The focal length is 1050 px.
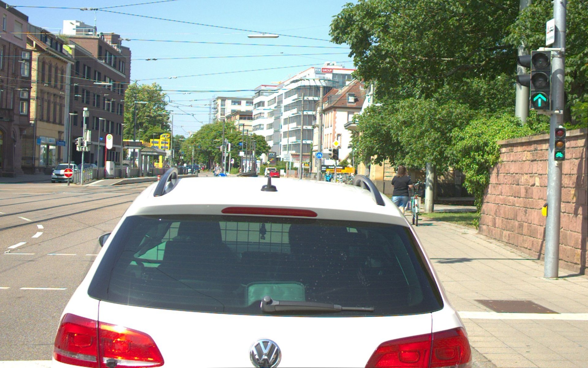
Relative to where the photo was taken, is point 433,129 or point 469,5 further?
point 433,129

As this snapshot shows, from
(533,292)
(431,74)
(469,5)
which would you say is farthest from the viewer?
(431,74)

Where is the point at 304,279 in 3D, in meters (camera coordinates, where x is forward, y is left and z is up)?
(3.84, -0.05, -0.36)

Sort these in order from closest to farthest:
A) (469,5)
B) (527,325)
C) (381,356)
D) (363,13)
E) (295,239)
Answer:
(381,356) → (295,239) → (527,325) → (469,5) → (363,13)

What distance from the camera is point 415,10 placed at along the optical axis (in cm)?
2480

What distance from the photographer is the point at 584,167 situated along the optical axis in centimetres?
1584

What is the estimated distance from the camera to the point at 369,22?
27.6 metres

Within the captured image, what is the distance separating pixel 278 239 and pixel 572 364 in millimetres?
4657

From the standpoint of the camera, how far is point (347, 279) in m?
3.75

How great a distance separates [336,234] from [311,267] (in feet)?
0.54

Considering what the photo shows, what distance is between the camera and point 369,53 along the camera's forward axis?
28112mm

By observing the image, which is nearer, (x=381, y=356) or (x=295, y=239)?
(x=381, y=356)

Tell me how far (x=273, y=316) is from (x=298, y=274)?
219 mm

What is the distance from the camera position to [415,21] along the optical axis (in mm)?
25419

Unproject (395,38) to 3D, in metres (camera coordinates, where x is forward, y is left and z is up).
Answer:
(25.61, -2.51, 3.43)

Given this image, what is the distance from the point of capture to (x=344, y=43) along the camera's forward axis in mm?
27852

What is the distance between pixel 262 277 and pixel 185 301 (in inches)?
13.1

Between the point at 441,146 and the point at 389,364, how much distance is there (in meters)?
35.9

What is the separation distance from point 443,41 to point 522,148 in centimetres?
672

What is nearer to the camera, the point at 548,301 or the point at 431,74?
the point at 548,301

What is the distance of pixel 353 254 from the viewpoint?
385 cm

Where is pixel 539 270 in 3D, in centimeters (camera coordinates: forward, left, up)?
(1625, -384, -138)

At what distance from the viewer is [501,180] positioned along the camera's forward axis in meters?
21.7
